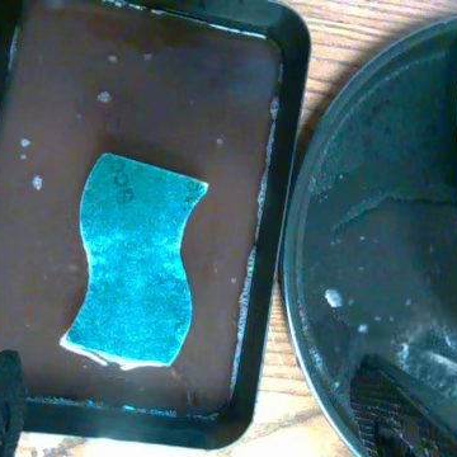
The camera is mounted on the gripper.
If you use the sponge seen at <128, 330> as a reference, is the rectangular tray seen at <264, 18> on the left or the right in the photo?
Right.

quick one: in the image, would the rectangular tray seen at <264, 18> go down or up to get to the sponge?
Down.

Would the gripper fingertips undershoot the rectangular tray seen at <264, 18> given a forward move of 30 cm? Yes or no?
No.

